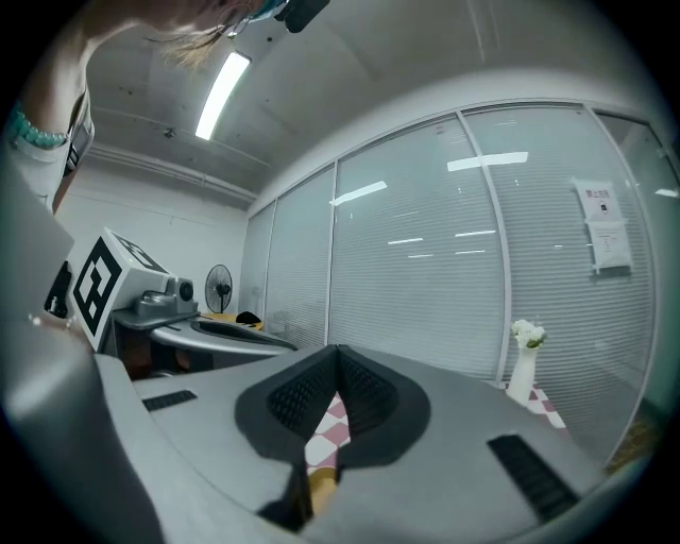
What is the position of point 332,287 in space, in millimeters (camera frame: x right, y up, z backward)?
(-69, -145, -1186)

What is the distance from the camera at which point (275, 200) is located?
1.98 m

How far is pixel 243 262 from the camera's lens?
245.0 centimetres

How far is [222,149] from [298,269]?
264.1 centimetres

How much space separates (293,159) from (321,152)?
59.7 centimetres

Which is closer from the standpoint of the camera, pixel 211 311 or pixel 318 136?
pixel 318 136

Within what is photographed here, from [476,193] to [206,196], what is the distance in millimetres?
3535

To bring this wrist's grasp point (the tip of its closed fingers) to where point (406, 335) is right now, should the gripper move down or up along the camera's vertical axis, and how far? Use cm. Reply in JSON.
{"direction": "down", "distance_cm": 31.9}

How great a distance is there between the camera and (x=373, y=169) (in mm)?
1087

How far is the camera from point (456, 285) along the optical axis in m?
0.69

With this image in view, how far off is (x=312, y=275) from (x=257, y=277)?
1.13 m

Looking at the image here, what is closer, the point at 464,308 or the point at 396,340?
the point at 464,308

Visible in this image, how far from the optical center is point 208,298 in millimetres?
2089

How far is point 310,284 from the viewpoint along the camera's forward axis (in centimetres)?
133.2

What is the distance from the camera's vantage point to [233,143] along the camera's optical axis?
2038mm

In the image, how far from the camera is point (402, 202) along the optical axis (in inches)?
36.41

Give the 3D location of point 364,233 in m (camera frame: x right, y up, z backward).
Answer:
(0.162, 0.237, -1.070)

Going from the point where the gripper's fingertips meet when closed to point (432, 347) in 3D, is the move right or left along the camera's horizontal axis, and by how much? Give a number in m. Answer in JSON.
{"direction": "right", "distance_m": 0.480}

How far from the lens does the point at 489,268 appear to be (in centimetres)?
59.6

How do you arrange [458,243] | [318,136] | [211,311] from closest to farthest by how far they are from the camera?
[458,243] → [318,136] → [211,311]

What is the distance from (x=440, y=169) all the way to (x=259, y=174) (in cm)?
309.5

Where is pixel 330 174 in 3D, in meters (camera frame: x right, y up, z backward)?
(-0.096, 0.875, -1.376)

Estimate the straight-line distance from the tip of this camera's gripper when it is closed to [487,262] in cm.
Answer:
86.3

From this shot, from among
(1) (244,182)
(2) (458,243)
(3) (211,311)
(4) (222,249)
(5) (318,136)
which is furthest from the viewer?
(1) (244,182)

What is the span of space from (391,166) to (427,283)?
0.83 meters

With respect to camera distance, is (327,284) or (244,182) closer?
(327,284)

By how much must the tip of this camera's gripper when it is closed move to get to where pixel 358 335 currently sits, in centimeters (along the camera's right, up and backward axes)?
(12.0, -38.7, -88.9)
